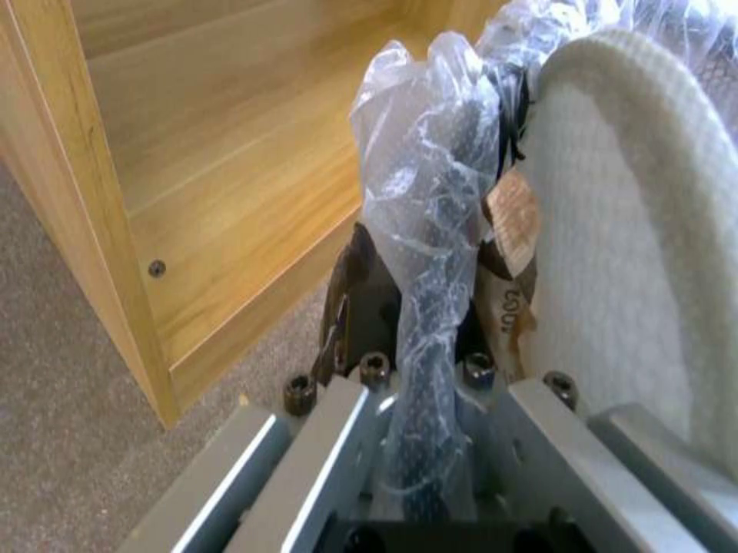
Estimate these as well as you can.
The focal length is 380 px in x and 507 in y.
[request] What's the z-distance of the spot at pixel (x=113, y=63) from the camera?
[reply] 0.417 metres
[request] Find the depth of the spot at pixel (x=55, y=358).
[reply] 0.364 metres
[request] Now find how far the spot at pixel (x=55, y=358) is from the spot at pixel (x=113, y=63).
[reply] 0.247 metres
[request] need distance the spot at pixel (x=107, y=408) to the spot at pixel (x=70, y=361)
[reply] 0.054 metres
